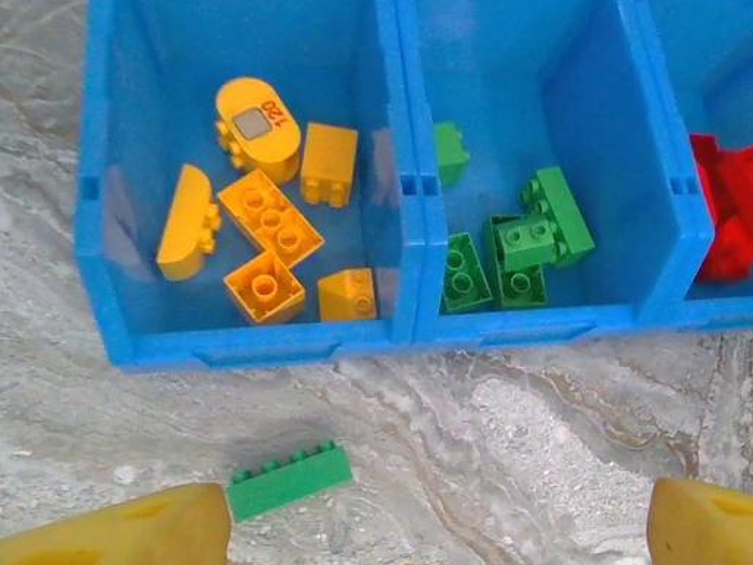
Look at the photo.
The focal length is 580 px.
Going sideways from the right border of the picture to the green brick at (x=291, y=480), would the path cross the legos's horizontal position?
yes
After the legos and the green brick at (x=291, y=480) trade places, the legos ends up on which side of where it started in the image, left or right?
left
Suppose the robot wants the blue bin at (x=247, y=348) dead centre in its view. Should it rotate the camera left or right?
left
